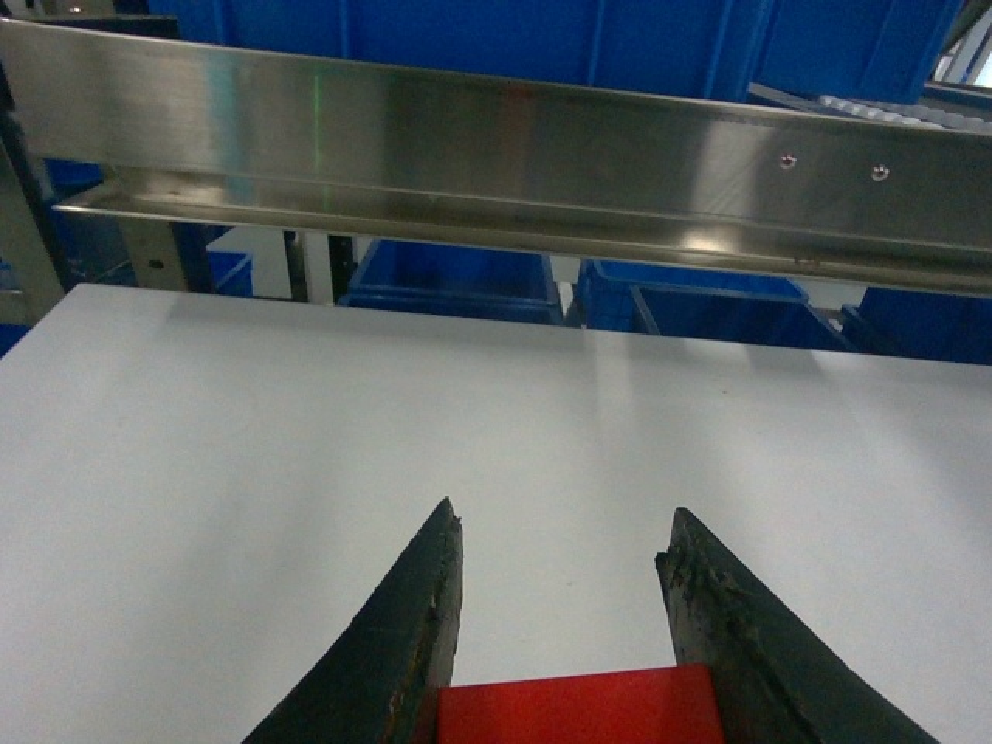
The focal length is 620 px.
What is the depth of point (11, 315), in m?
0.57
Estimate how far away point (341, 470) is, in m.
0.36
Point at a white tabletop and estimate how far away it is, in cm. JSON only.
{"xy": [278, 405], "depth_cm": 39.1}
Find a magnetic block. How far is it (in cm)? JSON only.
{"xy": [571, 710], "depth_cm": 6.9}
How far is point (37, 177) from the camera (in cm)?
50.1
